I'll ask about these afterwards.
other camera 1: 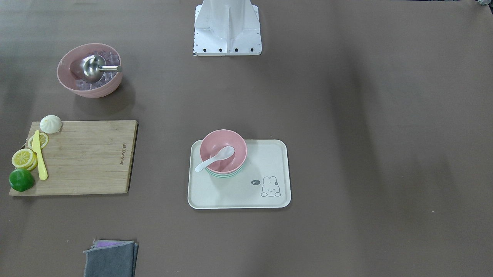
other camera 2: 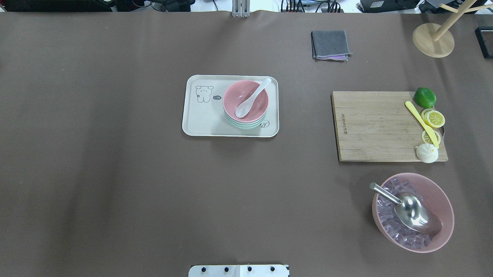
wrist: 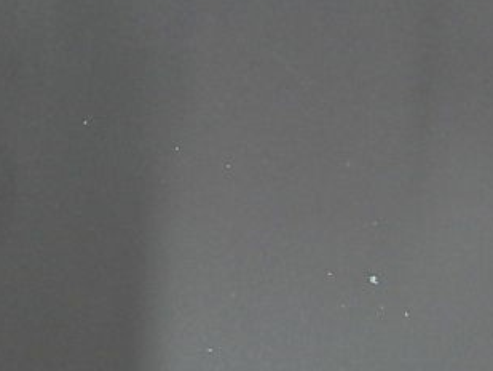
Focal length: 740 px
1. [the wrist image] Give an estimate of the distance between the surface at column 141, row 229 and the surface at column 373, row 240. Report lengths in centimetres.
9.7 centimetres
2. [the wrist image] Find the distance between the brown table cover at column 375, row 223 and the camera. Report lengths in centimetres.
30.6 centimetres
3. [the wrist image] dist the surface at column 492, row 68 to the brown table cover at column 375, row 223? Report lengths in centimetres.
7.9 centimetres
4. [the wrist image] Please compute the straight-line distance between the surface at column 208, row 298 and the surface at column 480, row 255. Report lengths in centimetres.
11.5 centimetres
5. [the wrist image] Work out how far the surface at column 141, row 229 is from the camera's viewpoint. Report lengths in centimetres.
30.7 centimetres
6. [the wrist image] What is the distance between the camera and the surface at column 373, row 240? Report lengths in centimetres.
30.7 centimetres
